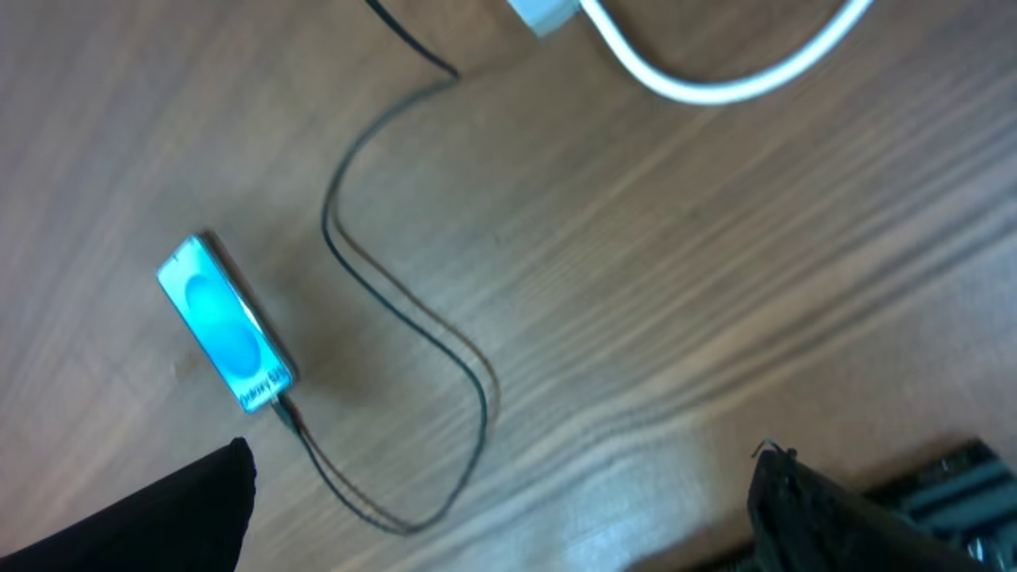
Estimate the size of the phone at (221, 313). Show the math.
True size ≈ 14.4 cm
Opposite edges: (179, 247), (274, 395)
Size in the image = sqrt((274 - 179)^2 + (395 - 247)^2) = 176 px
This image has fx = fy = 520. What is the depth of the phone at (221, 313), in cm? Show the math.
Distance = focal length * true size / size in the image = 520 * 14.4 / 176 = 42.5 cm
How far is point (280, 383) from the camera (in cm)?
41.3
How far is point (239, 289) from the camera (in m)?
0.418
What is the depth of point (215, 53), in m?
0.378
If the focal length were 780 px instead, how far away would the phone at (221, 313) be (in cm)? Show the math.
Distance = focal length * true size / size in the image = 780 * 14.4 / 176 = 63.8 cm
